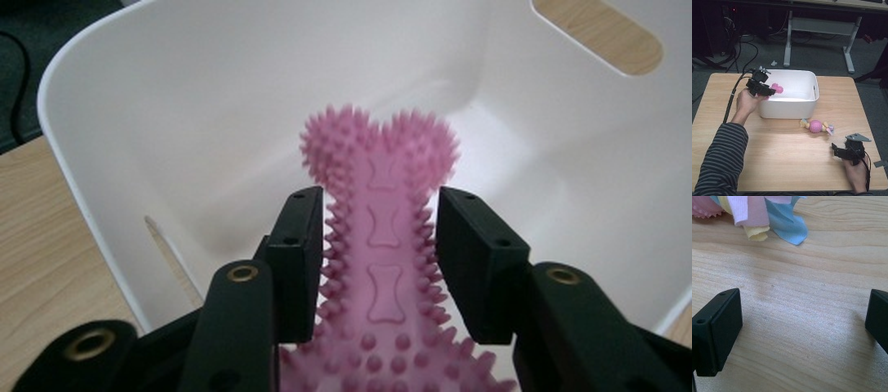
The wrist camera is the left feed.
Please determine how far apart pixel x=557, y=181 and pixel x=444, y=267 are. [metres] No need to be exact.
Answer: about 0.22 metres
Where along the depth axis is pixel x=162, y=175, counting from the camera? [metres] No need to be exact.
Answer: about 0.18 metres
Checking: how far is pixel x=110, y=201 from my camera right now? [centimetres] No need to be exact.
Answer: about 11 centimetres
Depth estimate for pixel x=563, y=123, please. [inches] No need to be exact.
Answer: about 10 inches
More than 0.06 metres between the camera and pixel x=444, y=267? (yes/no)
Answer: yes
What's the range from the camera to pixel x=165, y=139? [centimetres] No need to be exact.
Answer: about 17 centimetres
